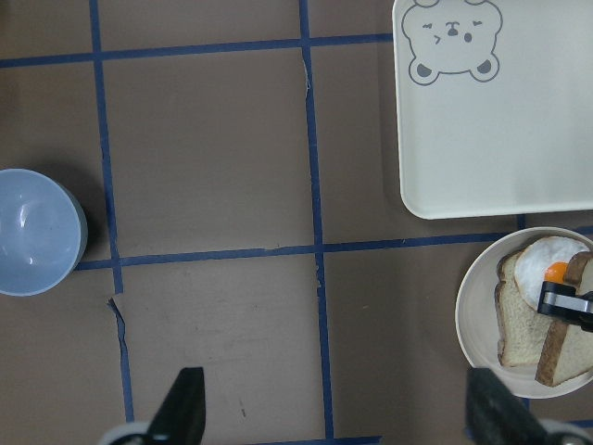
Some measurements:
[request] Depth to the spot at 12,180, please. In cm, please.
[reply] 47.0 cm.
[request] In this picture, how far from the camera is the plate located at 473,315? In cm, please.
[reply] 50.6 cm.
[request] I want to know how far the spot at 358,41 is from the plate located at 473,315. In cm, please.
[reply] 34.7 cm.
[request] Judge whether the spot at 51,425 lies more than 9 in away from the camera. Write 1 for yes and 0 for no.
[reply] 1
